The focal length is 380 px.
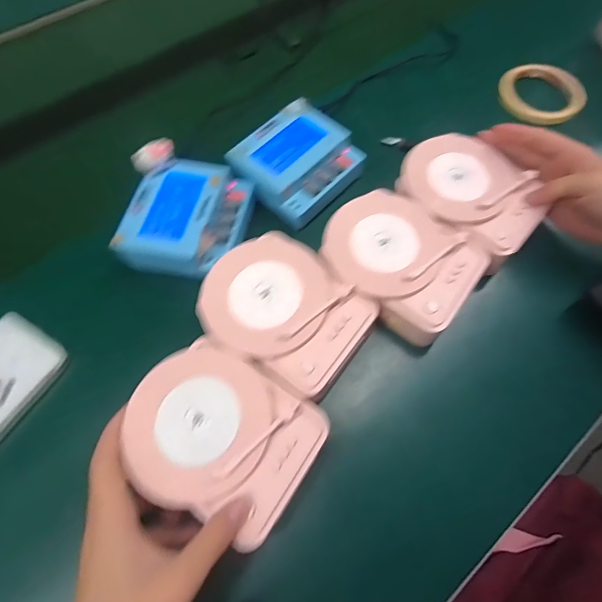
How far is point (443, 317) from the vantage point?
29.9cm

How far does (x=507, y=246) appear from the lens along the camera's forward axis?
31.7 centimetres

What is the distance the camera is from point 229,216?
1.182 feet

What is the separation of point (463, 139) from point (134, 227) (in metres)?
0.324

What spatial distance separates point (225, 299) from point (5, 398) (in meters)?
0.196

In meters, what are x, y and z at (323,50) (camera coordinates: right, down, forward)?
(0.033, -0.353, 0.509)

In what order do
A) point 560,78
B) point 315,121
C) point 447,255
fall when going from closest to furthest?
point 447,255 < point 315,121 < point 560,78

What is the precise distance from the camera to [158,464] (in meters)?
0.269

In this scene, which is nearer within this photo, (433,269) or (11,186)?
(433,269)

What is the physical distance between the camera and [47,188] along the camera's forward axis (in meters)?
0.536

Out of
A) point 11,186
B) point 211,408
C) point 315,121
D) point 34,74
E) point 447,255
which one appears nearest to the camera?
point 211,408

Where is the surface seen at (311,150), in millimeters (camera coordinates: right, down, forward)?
(12, -151, 369)

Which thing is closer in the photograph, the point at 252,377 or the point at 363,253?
the point at 252,377

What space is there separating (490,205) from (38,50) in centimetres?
89.0

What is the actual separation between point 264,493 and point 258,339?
0.346ft

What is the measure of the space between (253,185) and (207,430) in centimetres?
22.8

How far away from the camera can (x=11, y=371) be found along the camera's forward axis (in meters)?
0.337

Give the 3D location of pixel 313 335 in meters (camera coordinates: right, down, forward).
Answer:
(0.012, 0.026, 0.299)

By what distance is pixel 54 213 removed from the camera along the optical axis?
0.542 meters

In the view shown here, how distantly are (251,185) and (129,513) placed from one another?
0.921 ft

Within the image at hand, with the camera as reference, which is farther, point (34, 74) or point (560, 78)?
point (34, 74)

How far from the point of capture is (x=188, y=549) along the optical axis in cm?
23.6

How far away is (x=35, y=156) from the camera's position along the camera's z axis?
20.66 inches
